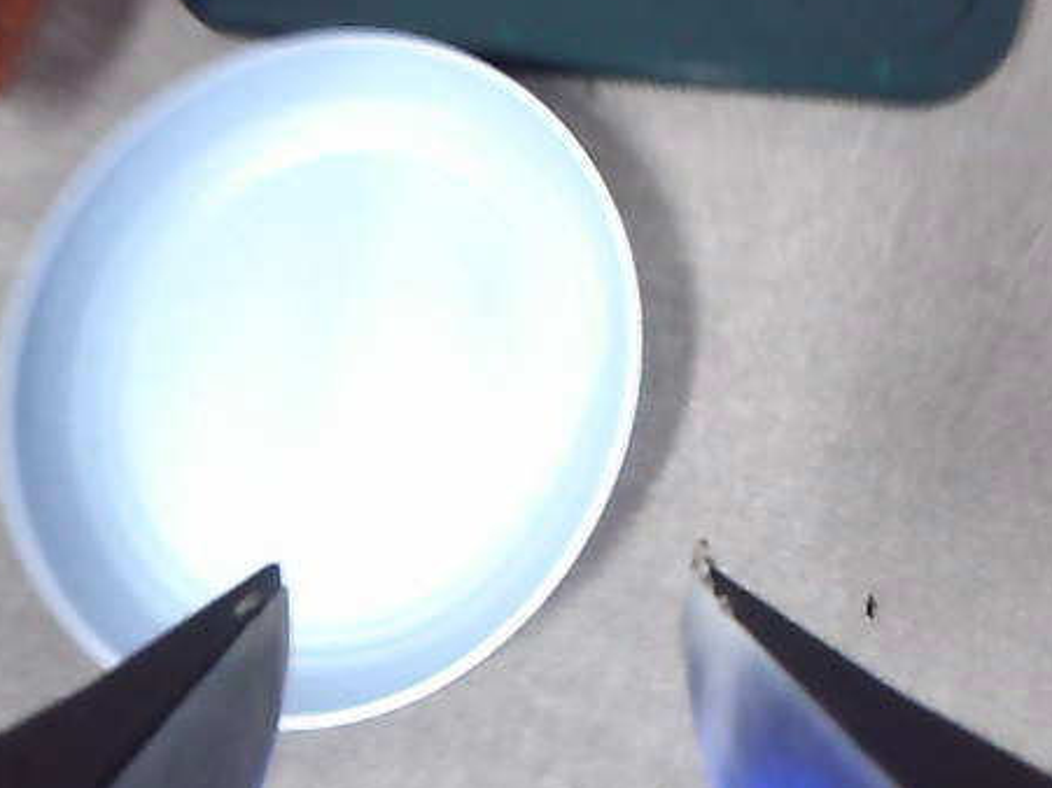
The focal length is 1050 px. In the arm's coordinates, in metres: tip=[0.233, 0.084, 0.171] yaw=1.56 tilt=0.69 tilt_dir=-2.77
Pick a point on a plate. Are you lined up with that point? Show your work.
Plate: at (320, 334)
Going straight down, the gripper lands at: (669, 659)
Error right in the image ≈ -0.103 m
Error up in the image ≈ 0.097 m
Image right, in the arm's axes = (cos(yaw), sin(yaw)) = (cos(1.56), sin(1.56)) = (0.011, 1.000)
Image up, in the arm's axes = (-sin(yaw), cos(yaw)) = (-1.000, 0.011)
Move = error right × image right + error up × image up = -0.103 × (0.011, 1.000) + 0.097 × (-1.000, 0.011) = (-0.098, -0.102) m
New position = tip + move = (0.233, 0.084) + (-0.098, -0.102) = (0.135, -0.018) m
Distance to move = √((-0.098)² + (-0.102)²) = 0.141 m
Lined up (within 0.02 m)? 0.141 ≥ 0.02, so no
